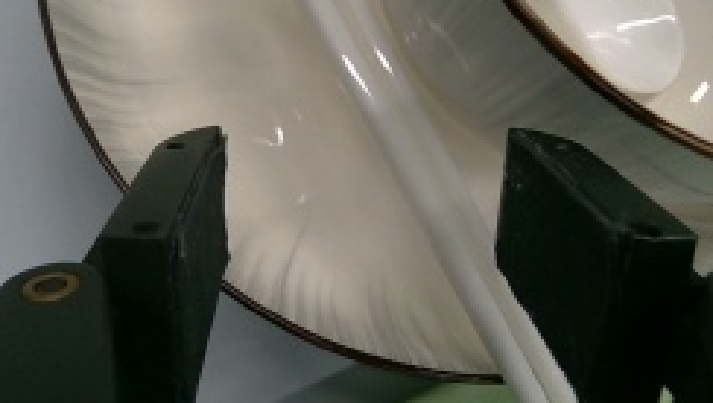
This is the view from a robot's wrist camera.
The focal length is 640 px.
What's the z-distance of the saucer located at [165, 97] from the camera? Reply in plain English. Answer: Along the camera's viewing axis, the saucer located at [165, 97] is 6 inches out.
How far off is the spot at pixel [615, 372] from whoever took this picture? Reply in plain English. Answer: The spot at pixel [615, 372] sits 3 inches from the camera.
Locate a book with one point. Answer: I can't see the book here.
